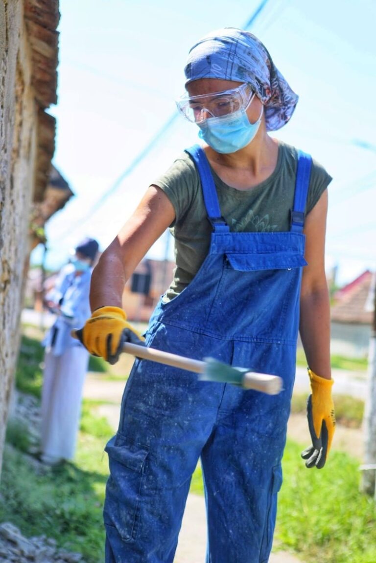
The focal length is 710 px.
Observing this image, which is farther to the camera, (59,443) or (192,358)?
(59,443)

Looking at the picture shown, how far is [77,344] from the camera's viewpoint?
6.27m

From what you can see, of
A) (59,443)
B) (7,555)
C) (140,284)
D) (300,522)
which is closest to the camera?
(7,555)

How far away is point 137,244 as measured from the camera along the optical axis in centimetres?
226

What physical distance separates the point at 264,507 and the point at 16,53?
2.08 meters

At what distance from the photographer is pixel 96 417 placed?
9508mm

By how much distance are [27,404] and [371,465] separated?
563 cm

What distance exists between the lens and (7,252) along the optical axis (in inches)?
134

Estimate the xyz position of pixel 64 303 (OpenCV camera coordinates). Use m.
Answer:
(-1.14, 0.21, 6.56)

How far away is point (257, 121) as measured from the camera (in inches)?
99.0

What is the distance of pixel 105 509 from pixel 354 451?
675 centimetres

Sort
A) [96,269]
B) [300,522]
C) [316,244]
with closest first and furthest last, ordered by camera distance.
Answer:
[96,269], [316,244], [300,522]

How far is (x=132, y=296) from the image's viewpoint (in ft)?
147

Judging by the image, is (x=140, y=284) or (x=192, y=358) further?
(x=140, y=284)

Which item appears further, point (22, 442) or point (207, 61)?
point (22, 442)

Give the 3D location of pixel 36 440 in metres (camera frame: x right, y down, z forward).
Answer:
(-1.57, 1.66, 7.35)

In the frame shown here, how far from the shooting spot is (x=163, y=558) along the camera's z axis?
7.52 ft

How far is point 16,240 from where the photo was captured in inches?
159

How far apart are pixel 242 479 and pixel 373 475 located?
306 cm

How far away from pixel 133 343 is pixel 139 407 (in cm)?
41

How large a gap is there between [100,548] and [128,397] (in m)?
2.03

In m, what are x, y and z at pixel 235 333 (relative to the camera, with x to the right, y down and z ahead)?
(0.16, 0.17, 2.37)

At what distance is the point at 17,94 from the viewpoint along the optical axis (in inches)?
137
